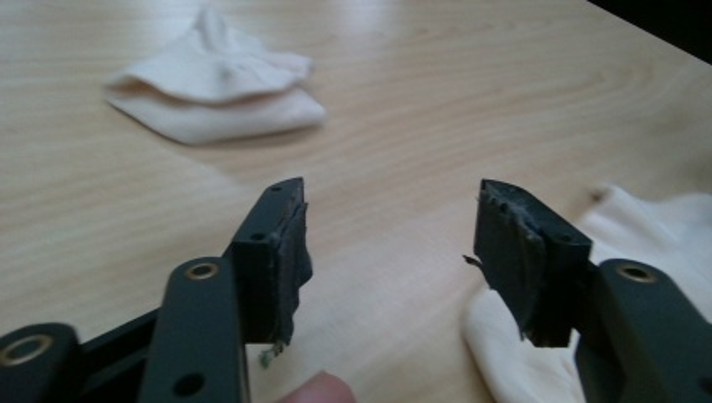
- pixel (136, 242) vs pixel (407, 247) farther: Pixel (407, 247).
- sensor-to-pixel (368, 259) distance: 148 mm.
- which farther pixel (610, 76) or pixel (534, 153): Pixel (610, 76).
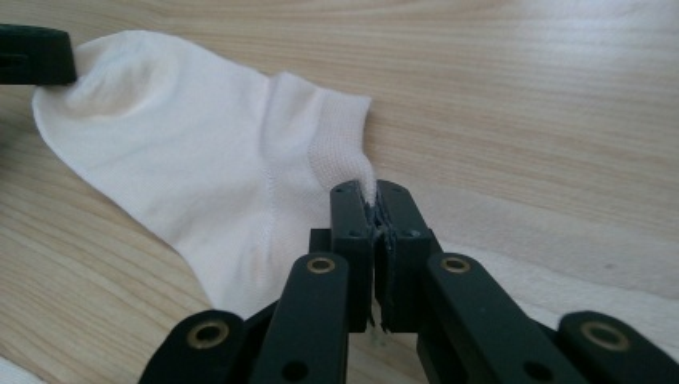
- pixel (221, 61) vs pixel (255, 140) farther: Pixel (221, 61).
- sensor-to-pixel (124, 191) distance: 147 mm.
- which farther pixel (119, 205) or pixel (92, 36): Pixel (92, 36).
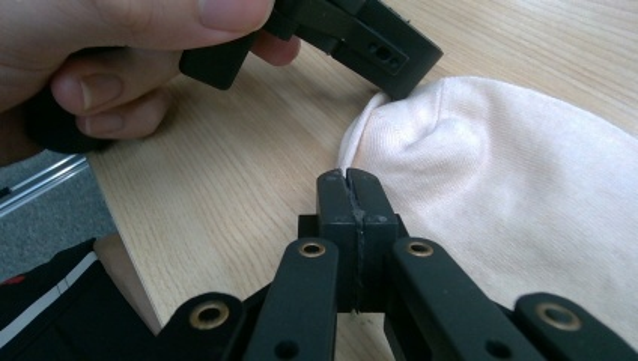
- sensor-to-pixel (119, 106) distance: 123 mm.
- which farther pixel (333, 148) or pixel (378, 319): Pixel (333, 148).
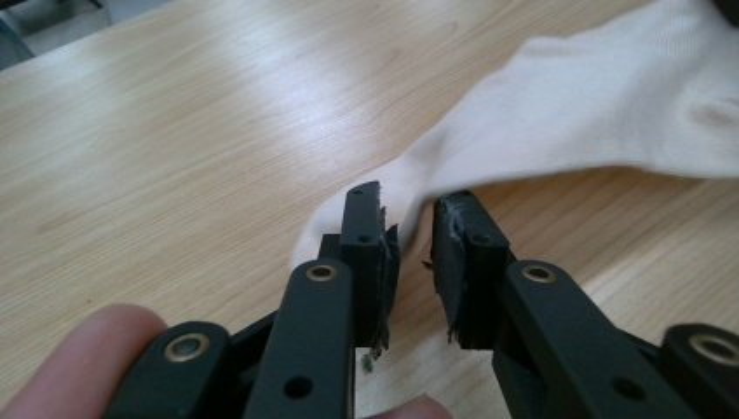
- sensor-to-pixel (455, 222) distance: 86 mm.
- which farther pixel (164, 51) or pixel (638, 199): Pixel (164, 51).
